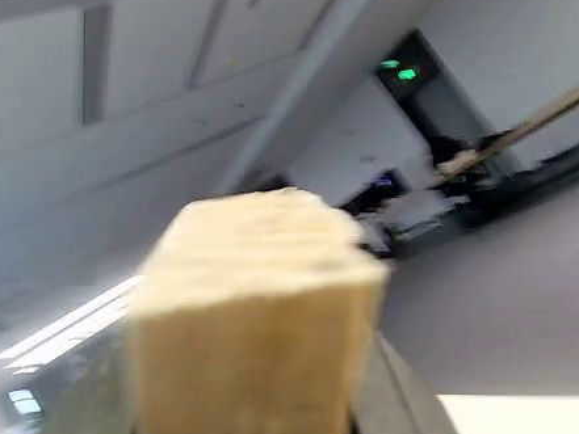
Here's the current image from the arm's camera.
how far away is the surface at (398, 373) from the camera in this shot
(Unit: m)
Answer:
0.07 metres
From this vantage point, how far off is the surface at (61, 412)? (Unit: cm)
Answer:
6 centimetres
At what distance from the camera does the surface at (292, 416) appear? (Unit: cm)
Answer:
5 centimetres
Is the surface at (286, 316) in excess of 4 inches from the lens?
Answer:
no
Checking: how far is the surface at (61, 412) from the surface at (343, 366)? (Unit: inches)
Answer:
2 inches
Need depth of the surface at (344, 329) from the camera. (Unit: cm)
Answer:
5 centimetres
